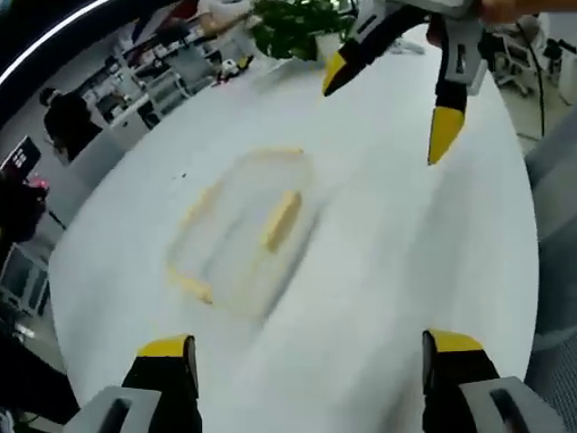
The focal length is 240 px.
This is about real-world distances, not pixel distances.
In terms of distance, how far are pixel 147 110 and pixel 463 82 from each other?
116.04 inches

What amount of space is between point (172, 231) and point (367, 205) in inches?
11.83

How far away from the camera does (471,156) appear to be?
0.266 meters

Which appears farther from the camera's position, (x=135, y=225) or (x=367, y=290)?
(x=135, y=225)

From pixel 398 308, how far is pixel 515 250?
15.1 centimetres

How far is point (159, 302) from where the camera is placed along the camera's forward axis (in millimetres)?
279

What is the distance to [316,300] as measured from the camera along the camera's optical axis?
0.725 feet

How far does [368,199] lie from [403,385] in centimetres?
20.8

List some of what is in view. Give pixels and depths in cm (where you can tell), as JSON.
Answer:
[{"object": "clear plastic food container", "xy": [241, 227]}, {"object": "white counter", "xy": [395, 281], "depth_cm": 20.6}, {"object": "green plant", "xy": [297, 24], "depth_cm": 52.8}]

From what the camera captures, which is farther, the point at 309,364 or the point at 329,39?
the point at 329,39

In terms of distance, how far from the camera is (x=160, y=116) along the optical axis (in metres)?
2.346

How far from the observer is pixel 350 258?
0.238 metres

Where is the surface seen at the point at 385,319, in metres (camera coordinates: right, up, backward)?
(0.085, -0.091, -0.187)

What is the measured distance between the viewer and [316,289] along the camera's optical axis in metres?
0.228

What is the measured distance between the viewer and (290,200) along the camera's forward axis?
20.9cm

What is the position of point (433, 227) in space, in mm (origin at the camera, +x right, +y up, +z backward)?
(155, -11, -225)

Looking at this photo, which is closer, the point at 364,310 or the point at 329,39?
the point at 364,310

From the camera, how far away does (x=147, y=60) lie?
316.9 centimetres
